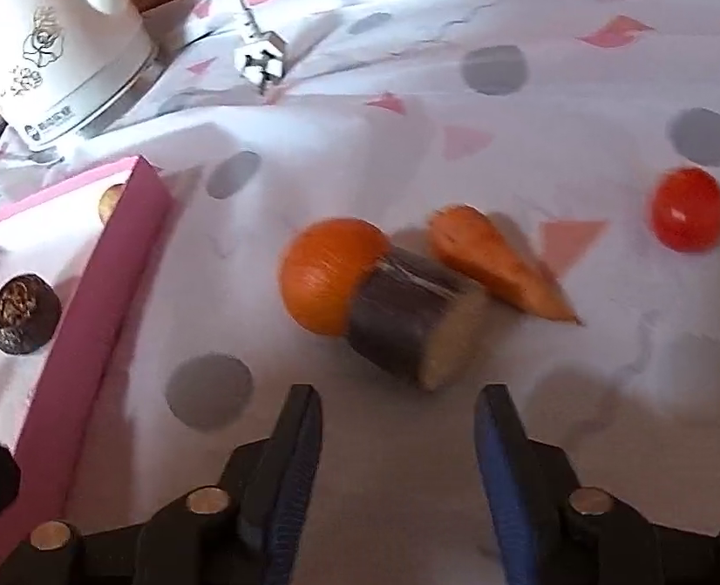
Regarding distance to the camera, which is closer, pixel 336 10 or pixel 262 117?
pixel 262 117

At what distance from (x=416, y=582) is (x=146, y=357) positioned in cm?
13.1

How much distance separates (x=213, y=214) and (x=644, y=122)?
19.7 cm

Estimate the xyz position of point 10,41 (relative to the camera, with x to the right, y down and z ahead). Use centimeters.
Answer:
(-27.0, -18.2, 31.0)

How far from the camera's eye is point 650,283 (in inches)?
6.12

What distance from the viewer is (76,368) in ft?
0.613

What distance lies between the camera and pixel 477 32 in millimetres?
270

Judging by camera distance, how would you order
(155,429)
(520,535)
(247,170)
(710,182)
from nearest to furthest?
(520,535), (710,182), (155,429), (247,170)

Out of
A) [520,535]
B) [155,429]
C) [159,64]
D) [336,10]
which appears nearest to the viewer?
[520,535]

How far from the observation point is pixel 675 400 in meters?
0.131

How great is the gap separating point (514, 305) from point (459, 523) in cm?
7.0

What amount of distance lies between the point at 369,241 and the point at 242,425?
0.072 meters

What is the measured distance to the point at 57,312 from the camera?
229 mm

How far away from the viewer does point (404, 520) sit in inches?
5.35

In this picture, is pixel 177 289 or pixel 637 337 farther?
pixel 177 289

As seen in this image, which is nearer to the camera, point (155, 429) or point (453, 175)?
point (155, 429)

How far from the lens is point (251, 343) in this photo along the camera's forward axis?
188 mm

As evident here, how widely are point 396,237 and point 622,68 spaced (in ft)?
0.413

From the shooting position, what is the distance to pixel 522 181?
0.199m

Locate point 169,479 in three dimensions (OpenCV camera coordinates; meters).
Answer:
(-0.063, 0.062, 0.162)

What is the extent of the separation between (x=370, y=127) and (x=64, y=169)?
0.253 metres

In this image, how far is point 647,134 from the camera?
0.192 metres

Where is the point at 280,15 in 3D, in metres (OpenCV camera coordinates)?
(-0.064, -0.210, 0.368)
